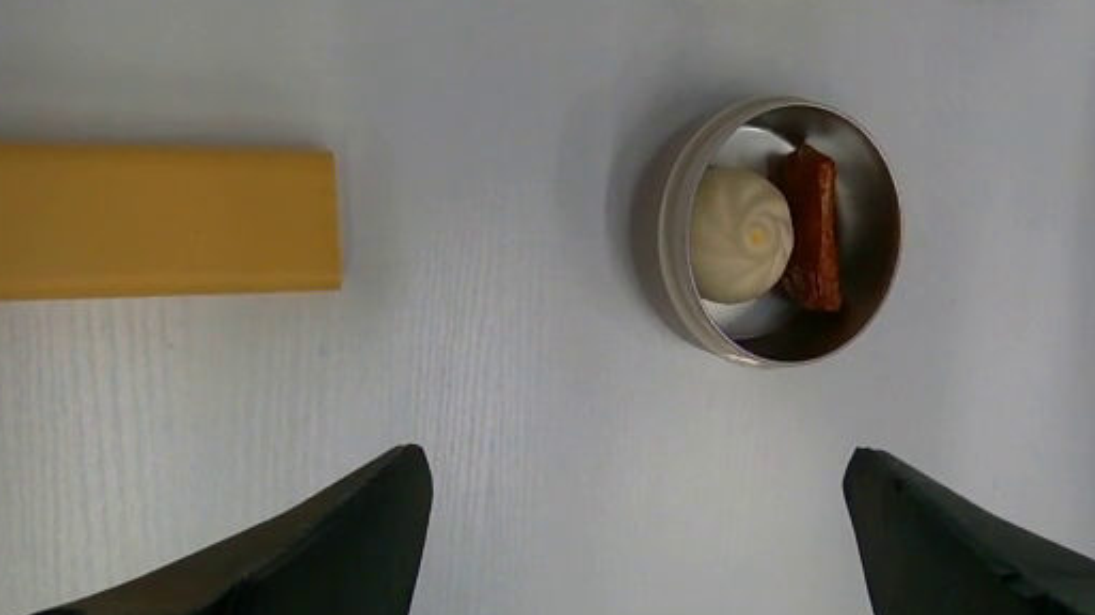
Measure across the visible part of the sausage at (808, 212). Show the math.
Physical span ≈ 7.4 cm
Edge pixels: (806, 146), (813, 310)
Span in pixels = √((813 − 806)² + (310 − 146)²) = 164 px
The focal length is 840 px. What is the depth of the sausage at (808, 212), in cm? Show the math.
Depth = focal length × physical span / span in pixels = 840 × 7.4 / 164 = 37.9 cm
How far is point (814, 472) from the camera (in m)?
0.434
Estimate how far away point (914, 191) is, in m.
0.435
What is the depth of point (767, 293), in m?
0.400
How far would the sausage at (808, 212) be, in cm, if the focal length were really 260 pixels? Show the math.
Depth = focal length × physical span / span in pixels = 260 × 7.4 / 164 = 11.7 cm
